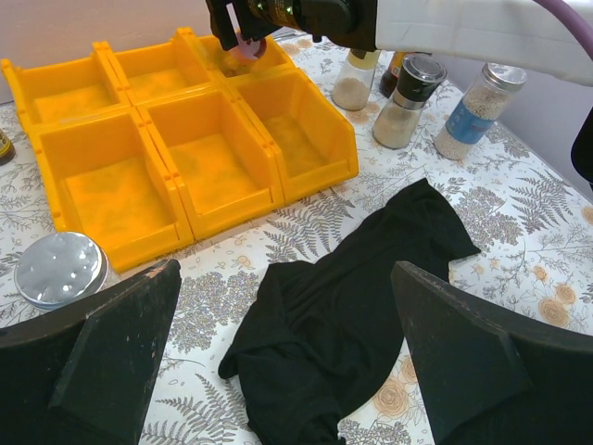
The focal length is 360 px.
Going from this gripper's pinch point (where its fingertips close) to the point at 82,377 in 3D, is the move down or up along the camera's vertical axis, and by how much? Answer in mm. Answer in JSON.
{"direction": "down", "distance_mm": 17}

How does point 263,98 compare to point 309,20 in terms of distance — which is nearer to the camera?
point 309,20

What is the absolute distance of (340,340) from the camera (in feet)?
1.271

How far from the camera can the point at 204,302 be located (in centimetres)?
40.8

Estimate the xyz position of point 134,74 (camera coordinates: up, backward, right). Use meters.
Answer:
(0.243, -0.578, -0.248)

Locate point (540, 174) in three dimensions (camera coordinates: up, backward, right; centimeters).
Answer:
(8.6, -60.6, 42.4)

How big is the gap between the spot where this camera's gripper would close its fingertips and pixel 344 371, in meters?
0.255

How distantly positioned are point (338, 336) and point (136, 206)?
0.956ft

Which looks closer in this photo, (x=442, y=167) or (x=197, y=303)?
(x=197, y=303)

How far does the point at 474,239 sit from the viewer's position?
51.1 cm

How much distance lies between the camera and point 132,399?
107 mm

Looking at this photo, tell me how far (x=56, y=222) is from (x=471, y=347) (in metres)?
0.377

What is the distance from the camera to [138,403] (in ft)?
0.366

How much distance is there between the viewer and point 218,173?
0.501 m

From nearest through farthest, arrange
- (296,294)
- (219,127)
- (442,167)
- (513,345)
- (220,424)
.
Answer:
(513,345), (220,424), (296,294), (219,127), (442,167)

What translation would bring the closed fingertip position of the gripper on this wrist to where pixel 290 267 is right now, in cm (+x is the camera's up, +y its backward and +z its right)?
(-3.0, -27.5, 0.3)

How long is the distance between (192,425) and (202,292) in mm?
135

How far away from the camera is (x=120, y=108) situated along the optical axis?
1.439 ft

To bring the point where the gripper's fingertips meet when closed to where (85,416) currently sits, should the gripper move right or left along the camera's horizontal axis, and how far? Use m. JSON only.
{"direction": "left", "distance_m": 0.046}

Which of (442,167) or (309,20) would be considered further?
(442,167)

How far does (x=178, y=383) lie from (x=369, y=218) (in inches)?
11.75

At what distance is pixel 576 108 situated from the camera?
59.5 cm

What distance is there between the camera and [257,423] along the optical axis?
32.3 centimetres

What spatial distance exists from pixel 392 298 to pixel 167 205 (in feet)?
0.940

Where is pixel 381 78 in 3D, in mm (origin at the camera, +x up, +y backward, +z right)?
(278, -683, 174)

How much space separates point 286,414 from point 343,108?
19.11 inches

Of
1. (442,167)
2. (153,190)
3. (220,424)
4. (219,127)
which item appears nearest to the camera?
(220,424)
